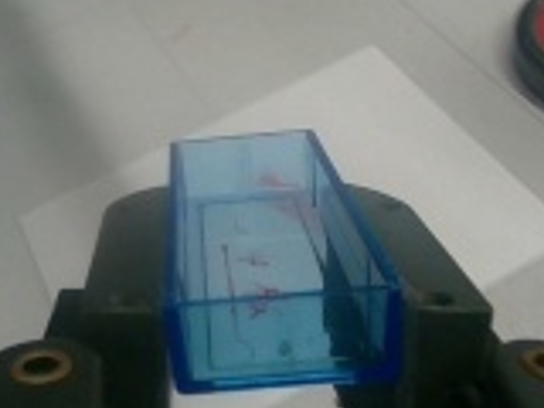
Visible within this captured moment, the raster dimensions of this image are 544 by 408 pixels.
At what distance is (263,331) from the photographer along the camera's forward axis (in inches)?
3.11

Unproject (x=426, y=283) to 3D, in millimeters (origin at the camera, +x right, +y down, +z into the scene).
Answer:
(16, 8, 80)

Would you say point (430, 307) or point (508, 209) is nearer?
point (430, 307)

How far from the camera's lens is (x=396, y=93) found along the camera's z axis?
0.270 meters

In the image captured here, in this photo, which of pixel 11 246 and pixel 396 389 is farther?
pixel 11 246

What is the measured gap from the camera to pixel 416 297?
7.7 centimetres

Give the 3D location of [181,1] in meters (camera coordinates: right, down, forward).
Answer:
(-0.039, -0.087, 0.317)

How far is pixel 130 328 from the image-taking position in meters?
0.076

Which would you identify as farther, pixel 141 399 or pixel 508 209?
pixel 508 209

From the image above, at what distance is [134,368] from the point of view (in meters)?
0.076

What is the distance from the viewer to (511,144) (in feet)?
0.823

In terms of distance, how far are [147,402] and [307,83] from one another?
0.703 ft

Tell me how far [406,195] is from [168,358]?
0.572 ft

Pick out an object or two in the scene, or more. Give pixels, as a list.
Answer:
- clear blue cap [280, 260]

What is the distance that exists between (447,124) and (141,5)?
14.4 centimetres

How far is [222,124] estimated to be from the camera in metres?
0.271

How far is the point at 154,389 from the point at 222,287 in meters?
0.015

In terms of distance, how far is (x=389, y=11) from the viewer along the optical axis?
298 mm
